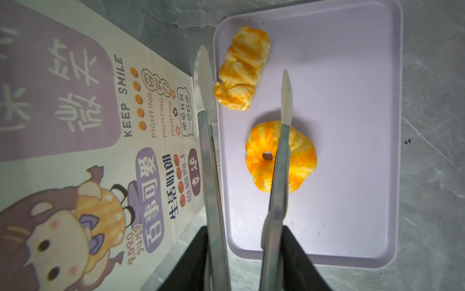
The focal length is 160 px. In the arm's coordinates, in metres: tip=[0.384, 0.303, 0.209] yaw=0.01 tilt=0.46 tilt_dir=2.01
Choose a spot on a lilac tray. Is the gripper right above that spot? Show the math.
Lilac tray: pixel (336, 41)
Where the gripper would land: (241, 233)
Error right in the picture: about 0.109 m
Error up in the picture: about 0.181 m
Picture right, in the arm's axes = (cos(yaw), sin(yaw)) = (cos(0.01), sin(0.01)) = (1.000, 0.010)
Picture up, in the arm's axes = (-sin(yaw), cos(yaw)) = (-0.010, 1.000)
Move = error right * picture right + error up * picture up = 0.109 * (1.000, 0.010) + 0.181 * (-0.010, 1.000) = (0.107, 0.182) m
Target = tip + move = (0.384, 0.303) + (0.107, 0.182) = (0.491, 0.485) m
Length of the move = sqrt(0.107^2 + 0.182^2) = 0.211 m
Lined up (within 0.02 m)? 0.211 >= 0.02, so no
